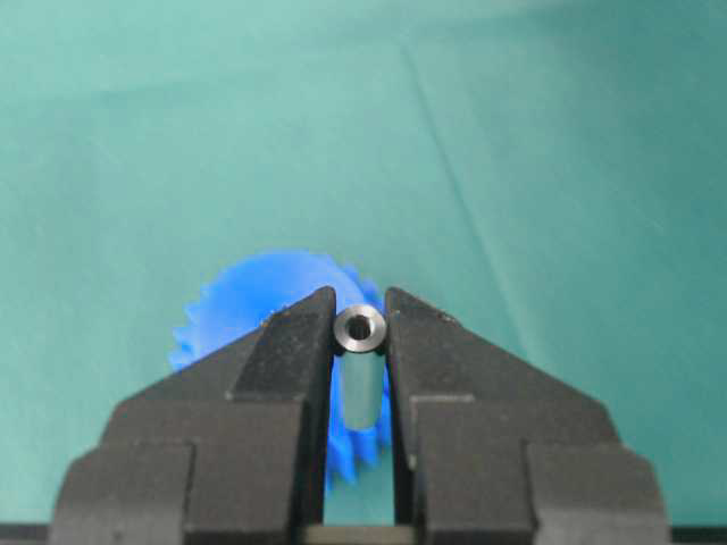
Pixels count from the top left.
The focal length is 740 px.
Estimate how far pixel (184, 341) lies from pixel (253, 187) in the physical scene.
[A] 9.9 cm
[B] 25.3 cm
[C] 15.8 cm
A
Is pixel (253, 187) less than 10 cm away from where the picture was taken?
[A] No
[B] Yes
A
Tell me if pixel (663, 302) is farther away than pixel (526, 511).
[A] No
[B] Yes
B
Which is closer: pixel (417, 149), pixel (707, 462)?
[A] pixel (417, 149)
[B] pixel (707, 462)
B
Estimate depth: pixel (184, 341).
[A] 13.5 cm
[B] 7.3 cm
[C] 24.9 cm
C
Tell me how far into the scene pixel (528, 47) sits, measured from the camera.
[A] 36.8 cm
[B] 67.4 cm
A
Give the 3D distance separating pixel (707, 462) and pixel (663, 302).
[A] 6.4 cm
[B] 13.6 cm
A
